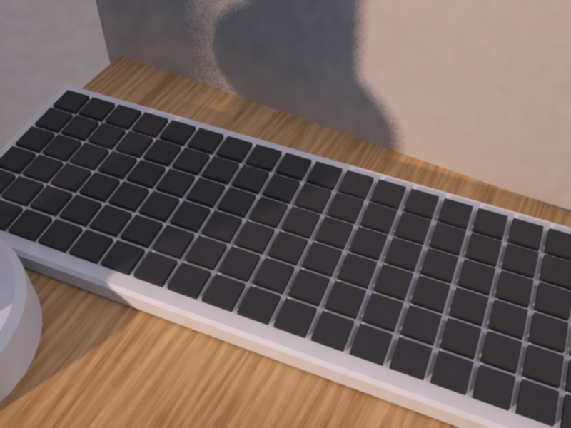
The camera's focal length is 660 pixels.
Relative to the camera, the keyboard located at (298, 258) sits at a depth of 0.34 m.
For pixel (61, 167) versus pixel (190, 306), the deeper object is pixel (61, 167).
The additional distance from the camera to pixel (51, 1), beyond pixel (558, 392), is 1.92 m.
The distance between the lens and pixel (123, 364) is 0.31 m.
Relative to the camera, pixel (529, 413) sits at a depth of 0.28 m.
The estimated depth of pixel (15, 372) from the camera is 0.30 m.
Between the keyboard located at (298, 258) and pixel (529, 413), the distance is 0.13 m.
